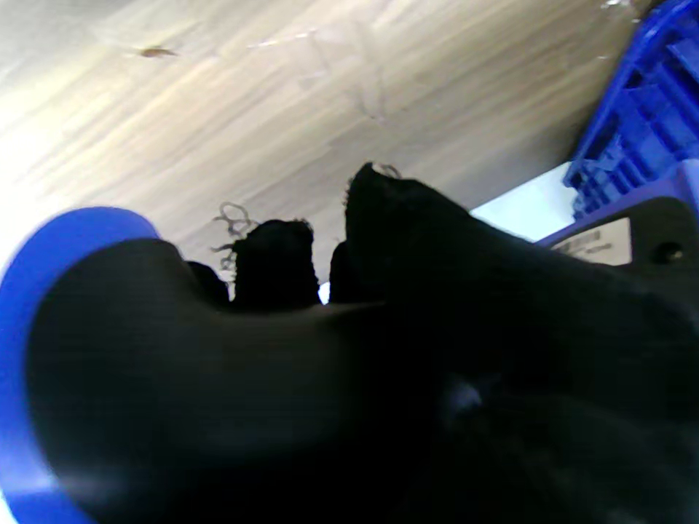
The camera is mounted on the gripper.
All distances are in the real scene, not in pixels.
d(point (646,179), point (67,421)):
0.37 m
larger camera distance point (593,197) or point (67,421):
Point (593,197)
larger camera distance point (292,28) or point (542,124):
Point (542,124)
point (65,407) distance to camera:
0.06 m
